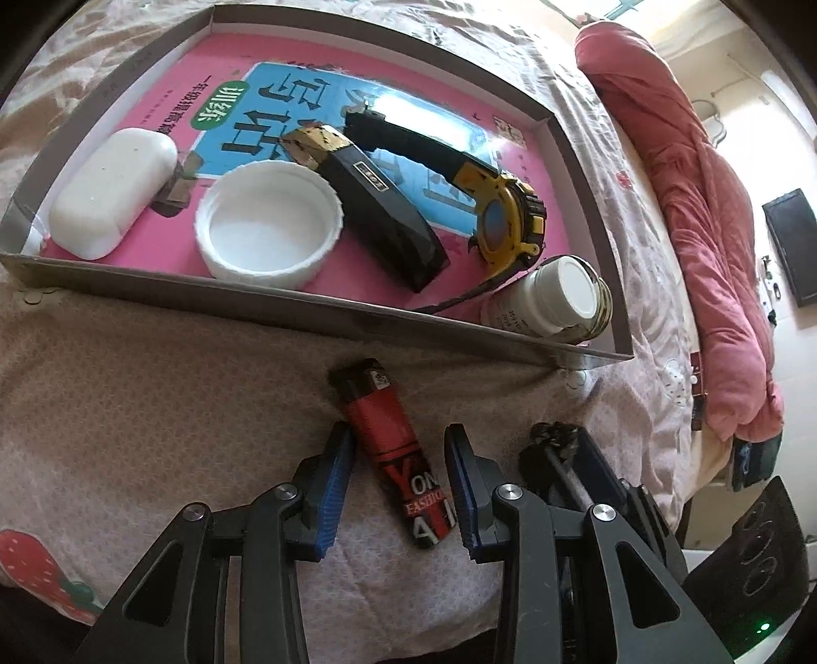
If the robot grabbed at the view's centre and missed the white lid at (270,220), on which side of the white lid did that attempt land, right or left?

Right

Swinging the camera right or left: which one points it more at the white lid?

Left

